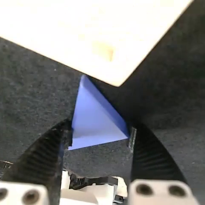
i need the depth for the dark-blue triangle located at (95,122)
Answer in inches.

4.5 in

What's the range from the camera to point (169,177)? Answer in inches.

3.3 in

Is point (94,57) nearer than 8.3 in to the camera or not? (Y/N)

Y

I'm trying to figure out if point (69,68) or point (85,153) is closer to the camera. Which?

Point (69,68)

